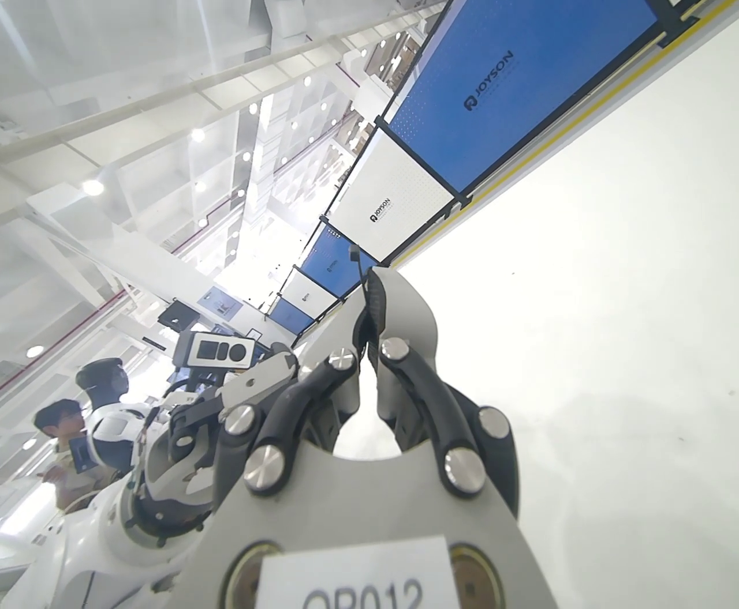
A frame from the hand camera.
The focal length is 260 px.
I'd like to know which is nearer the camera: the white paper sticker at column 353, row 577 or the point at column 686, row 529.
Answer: I'd say the white paper sticker at column 353, row 577.
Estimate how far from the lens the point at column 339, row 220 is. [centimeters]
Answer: About 257.1 cm.
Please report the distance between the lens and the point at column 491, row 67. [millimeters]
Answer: That's 1502 mm.
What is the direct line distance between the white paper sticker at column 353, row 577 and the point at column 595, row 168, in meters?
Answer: I'd say 0.383 m.
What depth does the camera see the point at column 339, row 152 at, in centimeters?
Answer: About 559.9 cm.
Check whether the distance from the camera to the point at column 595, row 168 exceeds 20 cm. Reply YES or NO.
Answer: YES
